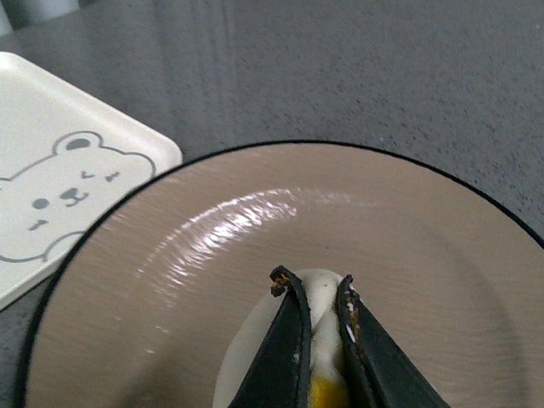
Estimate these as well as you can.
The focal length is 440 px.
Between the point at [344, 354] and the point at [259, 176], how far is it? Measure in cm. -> approx. 17.1 centimeters
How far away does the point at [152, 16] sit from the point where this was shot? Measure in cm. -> approx. 51.4 centimeters
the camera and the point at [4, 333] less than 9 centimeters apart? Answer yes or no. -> no
